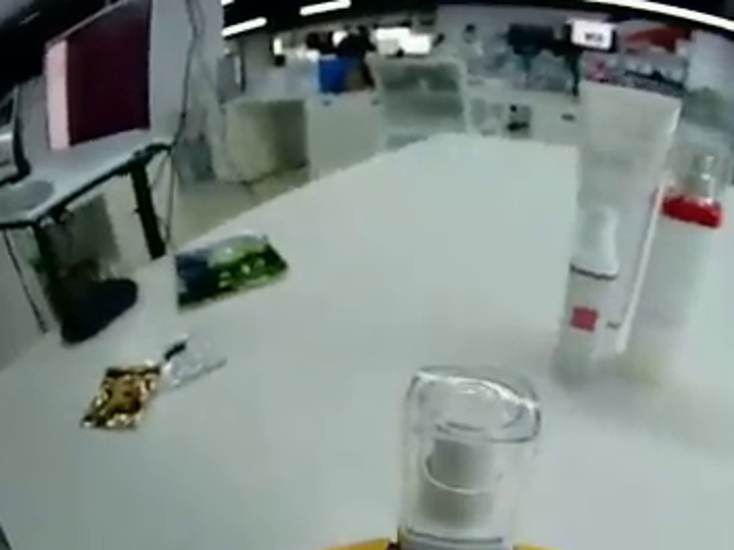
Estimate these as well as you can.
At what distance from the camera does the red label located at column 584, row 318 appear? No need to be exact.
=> 238 mm
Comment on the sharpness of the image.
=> The image is soft and blurry, with little fine detail.
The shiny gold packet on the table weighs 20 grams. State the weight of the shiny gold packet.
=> 20 grams
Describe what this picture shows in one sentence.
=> A wrist or gripper camera looks over a white table holding pale bottles and a tube on the right, a green and dark flat packet and a shiny gold packet on the left, and a clear-topped container in front, with a cluttered room behind.
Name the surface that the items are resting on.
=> They are on a smooth white tabletop.
